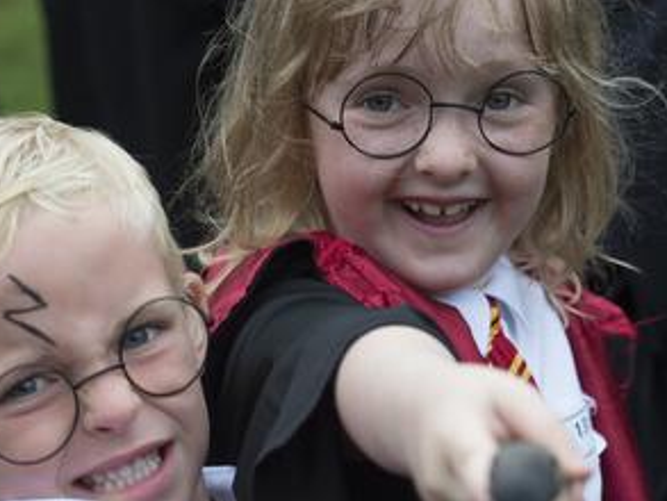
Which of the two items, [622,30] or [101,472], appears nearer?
[101,472]

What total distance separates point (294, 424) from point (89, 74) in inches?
105

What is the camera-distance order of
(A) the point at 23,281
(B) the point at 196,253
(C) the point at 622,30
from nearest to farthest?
(A) the point at 23,281
(B) the point at 196,253
(C) the point at 622,30

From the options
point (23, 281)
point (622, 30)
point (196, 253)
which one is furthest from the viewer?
point (622, 30)

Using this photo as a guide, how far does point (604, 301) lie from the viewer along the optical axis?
7.26 ft

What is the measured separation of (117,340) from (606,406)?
0.62m

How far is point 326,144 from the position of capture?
76.7 inches

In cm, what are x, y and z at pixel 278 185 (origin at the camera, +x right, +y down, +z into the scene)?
(-5, -6, 201)

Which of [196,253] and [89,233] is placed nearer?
[89,233]

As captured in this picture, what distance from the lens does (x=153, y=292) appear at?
174cm

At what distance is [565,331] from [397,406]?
72 centimetres

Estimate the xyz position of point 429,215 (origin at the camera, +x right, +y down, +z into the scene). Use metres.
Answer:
(0.08, -0.03, 1.95)

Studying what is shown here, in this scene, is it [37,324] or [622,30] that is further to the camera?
[622,30]

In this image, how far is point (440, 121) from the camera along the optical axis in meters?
1.89

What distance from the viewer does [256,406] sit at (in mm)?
1697

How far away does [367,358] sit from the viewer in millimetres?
1540

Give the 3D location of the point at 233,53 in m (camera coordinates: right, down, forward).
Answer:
(-0.10, -0.19, 2.16)

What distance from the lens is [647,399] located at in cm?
284

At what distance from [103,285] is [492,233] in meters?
0.41

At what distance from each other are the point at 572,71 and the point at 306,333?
436 millimetres

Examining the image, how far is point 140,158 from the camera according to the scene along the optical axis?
4.02 metres

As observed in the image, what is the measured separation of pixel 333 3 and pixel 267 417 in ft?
1.42

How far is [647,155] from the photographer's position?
2629mm
